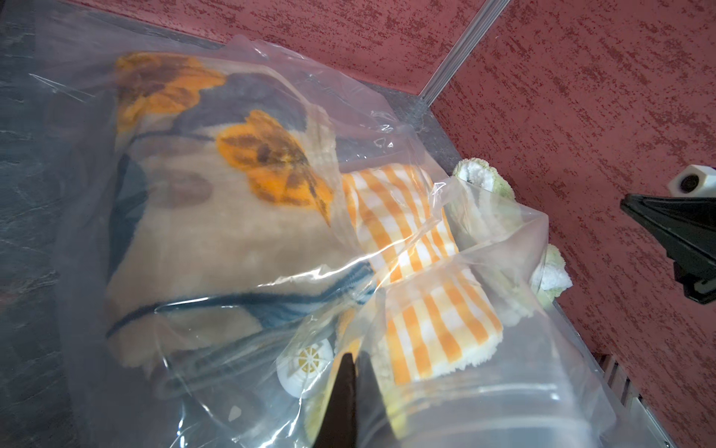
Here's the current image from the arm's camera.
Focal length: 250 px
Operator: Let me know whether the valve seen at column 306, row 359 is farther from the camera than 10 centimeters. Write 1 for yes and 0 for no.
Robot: 1
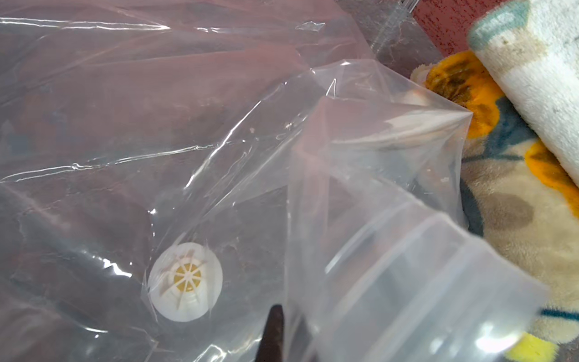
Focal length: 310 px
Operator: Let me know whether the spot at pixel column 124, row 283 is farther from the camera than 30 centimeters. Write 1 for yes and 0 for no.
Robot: 0
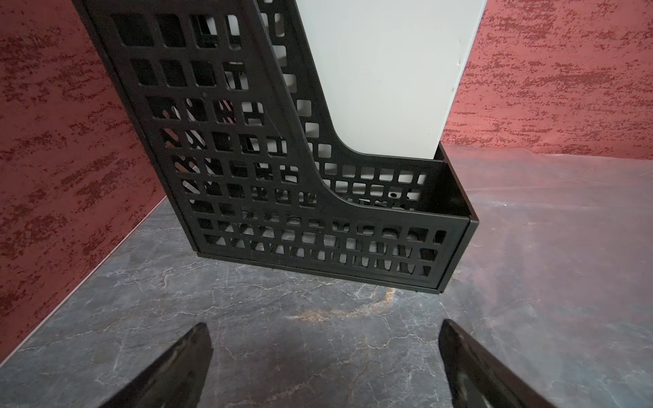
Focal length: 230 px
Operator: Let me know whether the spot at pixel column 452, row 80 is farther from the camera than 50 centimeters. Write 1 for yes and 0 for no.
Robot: 0
